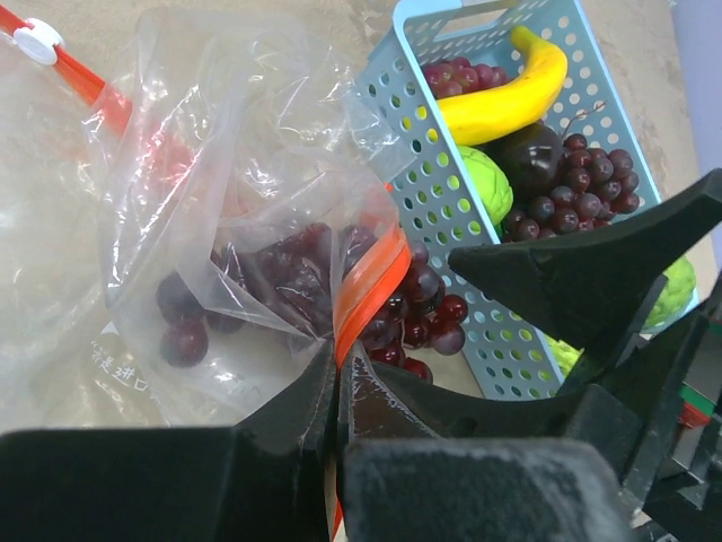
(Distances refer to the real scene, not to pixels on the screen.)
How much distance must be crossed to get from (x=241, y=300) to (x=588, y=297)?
15.9cm

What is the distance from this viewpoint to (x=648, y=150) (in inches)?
21.76

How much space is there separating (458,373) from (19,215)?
0.28 meters

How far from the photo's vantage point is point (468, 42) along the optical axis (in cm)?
34.2

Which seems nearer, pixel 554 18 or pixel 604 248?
pixel 604 248

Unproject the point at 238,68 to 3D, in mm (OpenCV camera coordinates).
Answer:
(-82, -131, 277)

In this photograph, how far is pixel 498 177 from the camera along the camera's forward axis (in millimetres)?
284

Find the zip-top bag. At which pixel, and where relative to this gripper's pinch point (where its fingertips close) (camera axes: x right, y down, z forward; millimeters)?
[227,169], offset (-72, -85, 102)

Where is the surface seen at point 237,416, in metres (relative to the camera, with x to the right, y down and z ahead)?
(-0.069, 0.075, 0.232)

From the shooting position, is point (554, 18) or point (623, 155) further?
point (554, 18)

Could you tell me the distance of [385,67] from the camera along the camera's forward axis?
0.843 ft

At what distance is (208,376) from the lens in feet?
0.74

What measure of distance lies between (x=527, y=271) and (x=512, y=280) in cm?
1.1

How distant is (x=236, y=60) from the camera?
10.92 inches

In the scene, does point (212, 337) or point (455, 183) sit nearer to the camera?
point (212, 337)

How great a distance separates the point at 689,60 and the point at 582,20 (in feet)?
1.63

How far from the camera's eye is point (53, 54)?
212 mm

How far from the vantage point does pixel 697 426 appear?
3.92 inches
